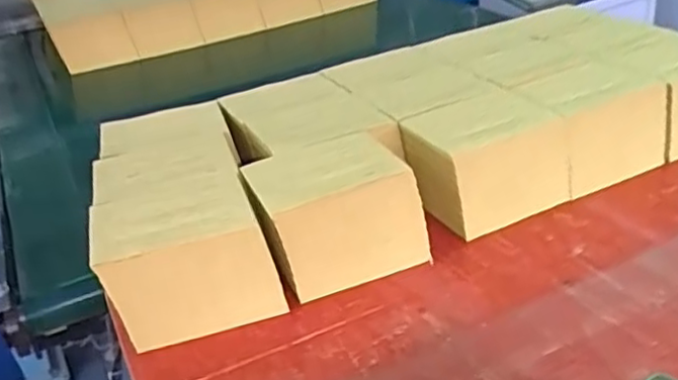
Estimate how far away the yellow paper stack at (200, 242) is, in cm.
82.3
